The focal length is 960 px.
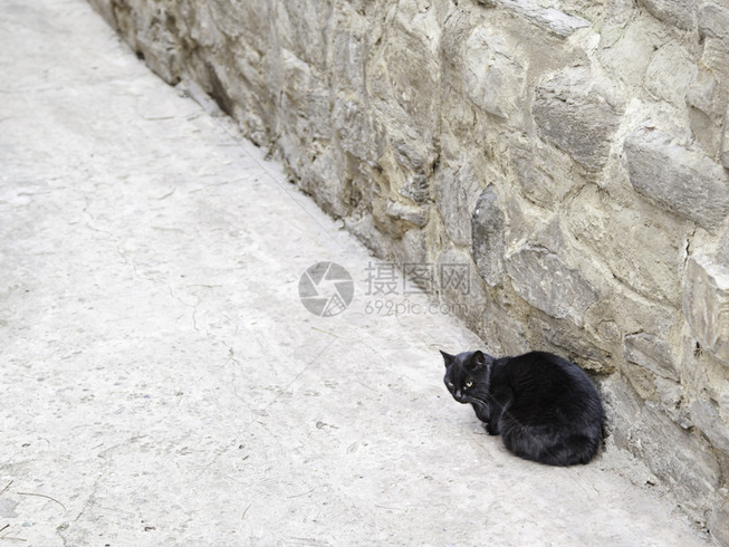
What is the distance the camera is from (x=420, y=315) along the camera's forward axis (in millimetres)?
3514

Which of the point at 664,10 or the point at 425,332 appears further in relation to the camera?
the point at 425,332

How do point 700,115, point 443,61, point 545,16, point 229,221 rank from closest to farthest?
point 700,115 → point 545,16 → point 443,61 → point 229,221

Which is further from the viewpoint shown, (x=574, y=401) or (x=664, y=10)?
(x=574, y=401)

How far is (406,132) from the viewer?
348 cm

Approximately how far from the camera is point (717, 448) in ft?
7.55

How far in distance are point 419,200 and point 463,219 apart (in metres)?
0.29

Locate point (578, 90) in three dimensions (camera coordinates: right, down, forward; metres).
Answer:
(0.57, -0.48, 2.53)

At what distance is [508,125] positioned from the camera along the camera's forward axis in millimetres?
2877

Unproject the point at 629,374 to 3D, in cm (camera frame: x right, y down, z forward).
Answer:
(72, 28, 261)

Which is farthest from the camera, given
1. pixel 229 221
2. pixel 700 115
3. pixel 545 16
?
pixel 229 221

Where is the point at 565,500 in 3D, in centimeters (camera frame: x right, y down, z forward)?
(53, 60, 253)

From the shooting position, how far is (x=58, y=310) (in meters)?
3.47

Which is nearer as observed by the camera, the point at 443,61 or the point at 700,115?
the point at 700,115

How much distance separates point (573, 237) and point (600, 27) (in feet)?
1.90

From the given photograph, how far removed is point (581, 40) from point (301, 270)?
161 centimetres

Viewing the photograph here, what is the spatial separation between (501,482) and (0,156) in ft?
10.1

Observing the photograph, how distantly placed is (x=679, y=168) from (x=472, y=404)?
1.00 meters

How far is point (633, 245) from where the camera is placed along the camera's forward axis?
2468 millimetres

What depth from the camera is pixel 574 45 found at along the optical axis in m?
2.55

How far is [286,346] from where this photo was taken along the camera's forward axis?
329 centimetres

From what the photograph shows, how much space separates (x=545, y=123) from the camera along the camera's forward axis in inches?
106

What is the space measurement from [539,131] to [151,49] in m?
3.39
